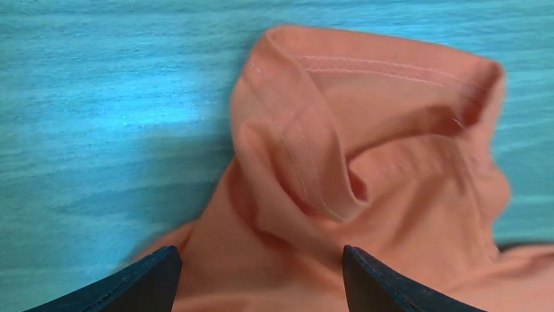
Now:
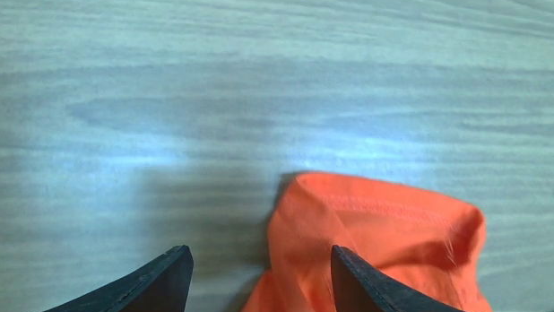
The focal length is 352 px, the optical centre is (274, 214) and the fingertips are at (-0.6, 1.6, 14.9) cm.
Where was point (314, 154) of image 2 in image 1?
[283, 0]
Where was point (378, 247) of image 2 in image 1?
[367, 116]
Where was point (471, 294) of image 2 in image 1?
[483, 163]
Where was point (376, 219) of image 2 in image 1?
[364, 80]
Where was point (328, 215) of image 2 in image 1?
[303, 82]
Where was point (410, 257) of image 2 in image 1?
[407, 129]
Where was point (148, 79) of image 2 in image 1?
out of view
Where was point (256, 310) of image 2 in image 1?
[227, 198]
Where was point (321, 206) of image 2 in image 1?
[295, 71]
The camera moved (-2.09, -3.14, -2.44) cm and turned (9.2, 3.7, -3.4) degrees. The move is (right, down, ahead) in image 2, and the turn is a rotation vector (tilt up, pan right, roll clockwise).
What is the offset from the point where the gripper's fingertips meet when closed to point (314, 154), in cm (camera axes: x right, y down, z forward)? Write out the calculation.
In image 1: (283, 0)
Lens distortion: small
With the camera's turn undone = (283, 0) rotated by (-9.2, -3.7, 3.4) degrees = (271, 71)
Shift in y = 71 − 154 = -83 px
Pixels from centre = 71 − 214 = -143 px
Depth = (focal length × move down − pixels from centre × move ahead) / shift = (352 × (-3.14) − (-143) × (-2.44)) / (-83) = (-1105.28 − 348.92) / (-83) = -1454.2 / (-83) = 17.5 cm
Right of the camera = (x − centre x) × depth / focal length = (314 − 274) × 17.5 / 352 = 2.0 cm
Down from the camera = (y − centre y) × depth / focal length = (154 − 214) × 17.5 / 352 = -3.0 cm
From the fingertips = (right, down, depth) − fingertips = (2.0, -3.0, 17.5) − (-0.6, 1.6, 14.9) = (2.6, -4.6, 2.6) cm
Would closing now pinch that exact spot? no
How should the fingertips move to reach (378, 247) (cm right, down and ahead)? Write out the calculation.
In image 1: (367, 116)
Lens distortion: small
With the camera's turn undone = (367, 116) rotated by (-9.2, -3.7, 3.4) degrees = (344, 180)
Shift in y = 180 − 247 = -67 px
Pixels from centre = 180 − 214 = -34 px
Depth = (focal length × move down − pixels from centre × move ahead) / shift = (352 × (-3.14) − (-34) × (-2.44)) / (-67) = (-1105.28 − 82.96) / (-67) = -1188.24 / (-67) = 17.7 cm
Right of the camera = (x − centre x) × depth / focal length = (378 − 274) × 17.7 / 352 = 5.2 cm
Down from the camera = (y − centre y) × depth / focal length = (247 − 214) × 17.7 / 352 = 1.7 cm
From the fingertips = (right, down, depth) − fingertips = (5.2, 1.7, 17.7) − (-0.6, 1.6, 14.9) = (5.8, 0.1, 2.8) cm
Would closing now pinch that exact spot? no
